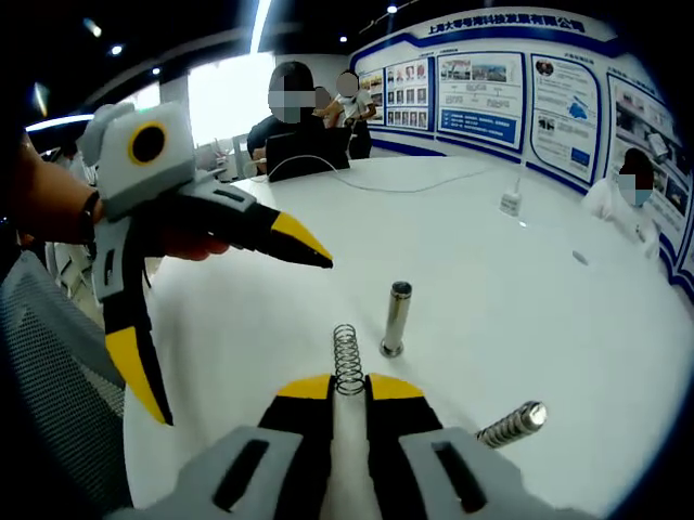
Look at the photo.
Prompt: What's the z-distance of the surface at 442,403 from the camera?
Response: 11.7 cm

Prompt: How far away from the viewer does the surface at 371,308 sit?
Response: 18.8 cm

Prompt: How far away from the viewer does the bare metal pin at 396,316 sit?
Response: 12.6 cm

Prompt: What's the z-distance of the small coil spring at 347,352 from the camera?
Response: 15.3 cm

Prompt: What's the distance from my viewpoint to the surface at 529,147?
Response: 138.1 cm

